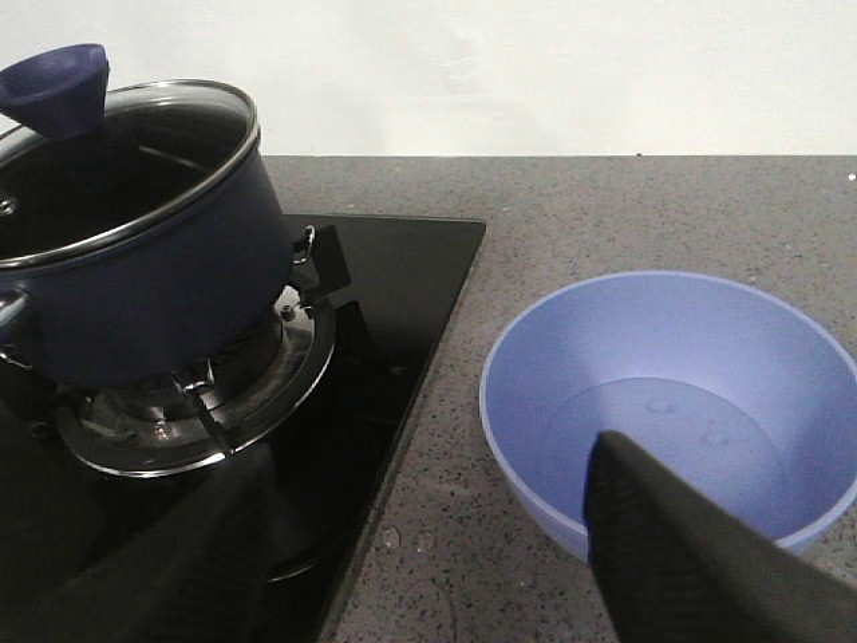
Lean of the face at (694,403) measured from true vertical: 63°
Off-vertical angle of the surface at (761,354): 20°
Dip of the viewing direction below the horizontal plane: 42°
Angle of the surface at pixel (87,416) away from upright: 81°
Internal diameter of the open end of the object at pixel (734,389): 14 centimeters
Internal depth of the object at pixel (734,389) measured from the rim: 6 centimeters
